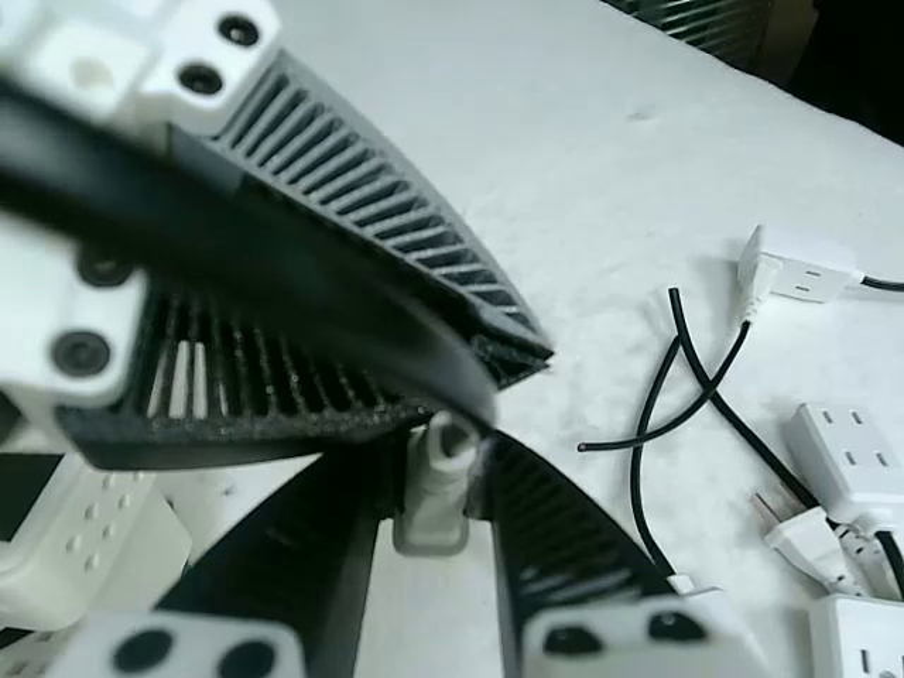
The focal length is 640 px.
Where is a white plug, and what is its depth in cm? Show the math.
Position in the image: (430, 509)
Endpoints: (405, 480), (468, 488)
Apparent size = √((468 − 405)² + (488 − 480)²) = 64 px
True size ≈ 1.2 cm
Distance = focal length × true size / apparent size = 640 × 1.2 / 64 = 12.0 cm
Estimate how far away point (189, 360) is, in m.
0.08
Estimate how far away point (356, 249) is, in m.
0.10
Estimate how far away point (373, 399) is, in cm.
9.6
